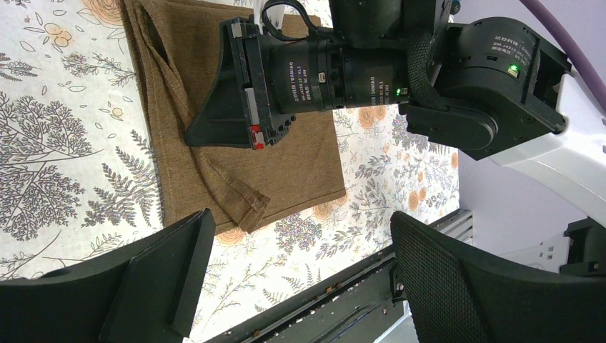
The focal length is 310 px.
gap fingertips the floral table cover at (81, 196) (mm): 206
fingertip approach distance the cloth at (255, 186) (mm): 139
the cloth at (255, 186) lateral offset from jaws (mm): 55 left
